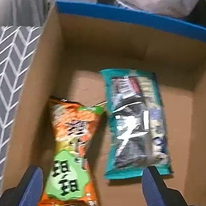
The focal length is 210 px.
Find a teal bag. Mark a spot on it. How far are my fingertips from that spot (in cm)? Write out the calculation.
Where the fingertips would meet: at (90, 169), depth ≈ 13.1 cm
Teal bag: at (136, 124), depth ≈ 26.3 cm
Ahead = object depth - fingertip depth = 26.3 - 13.1 = 13.2 cm
Right of the fingertips ≈ 5.9 cm
Down from the fingertips ≈ -2.3 cm
Distance = √(ahead² + right² + down²) = √(13.2² + 5.9² + (-2.3)²) = 14.6 cm
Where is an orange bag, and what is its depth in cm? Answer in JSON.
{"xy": [73, 155], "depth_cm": 22.9}
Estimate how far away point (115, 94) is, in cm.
27.4
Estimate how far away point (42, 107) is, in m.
0.26
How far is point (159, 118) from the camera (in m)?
0.27
